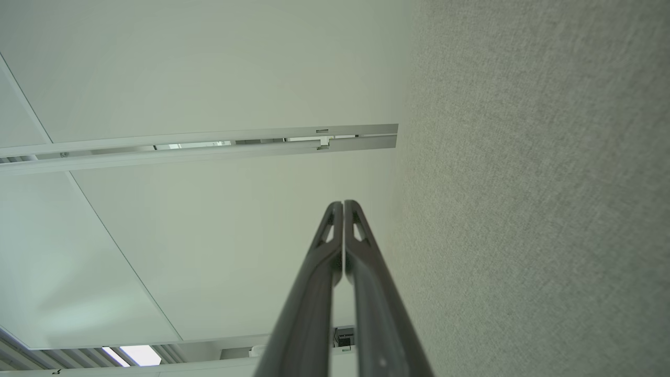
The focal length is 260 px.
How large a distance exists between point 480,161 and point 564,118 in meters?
0.071

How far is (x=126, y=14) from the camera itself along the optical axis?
566 millimetres

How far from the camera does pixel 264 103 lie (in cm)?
69.4

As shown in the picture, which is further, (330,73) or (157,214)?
(157,214)

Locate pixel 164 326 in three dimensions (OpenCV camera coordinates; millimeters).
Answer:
(-808, 663, 1202)

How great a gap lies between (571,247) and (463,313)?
0.132 metres

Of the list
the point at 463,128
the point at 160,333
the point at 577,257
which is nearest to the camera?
the point at 577,257

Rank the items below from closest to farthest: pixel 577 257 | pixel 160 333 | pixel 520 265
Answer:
pixel 577 257, pixel 520 265, pixel 160 333

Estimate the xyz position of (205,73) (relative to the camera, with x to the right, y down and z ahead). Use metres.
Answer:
(-0.325, -0.288, 0.644)

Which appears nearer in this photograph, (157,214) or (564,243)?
(564,243)

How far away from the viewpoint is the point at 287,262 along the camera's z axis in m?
1.020

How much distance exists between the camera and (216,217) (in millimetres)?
885

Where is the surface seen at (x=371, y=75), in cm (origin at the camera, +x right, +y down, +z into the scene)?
(9.8, -29.2, 67.1)

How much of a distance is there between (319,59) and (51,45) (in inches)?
25.80

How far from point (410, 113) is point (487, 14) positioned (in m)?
0.169

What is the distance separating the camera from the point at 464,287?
0.228 m

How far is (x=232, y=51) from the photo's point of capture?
24.47 inches

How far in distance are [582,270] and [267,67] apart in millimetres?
689

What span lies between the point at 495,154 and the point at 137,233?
110.0cm

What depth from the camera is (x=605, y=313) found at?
0.379 ft

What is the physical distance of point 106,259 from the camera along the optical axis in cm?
95.3

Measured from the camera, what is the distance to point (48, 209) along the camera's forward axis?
2.693ft

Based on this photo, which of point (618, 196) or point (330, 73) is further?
point (330, 73)
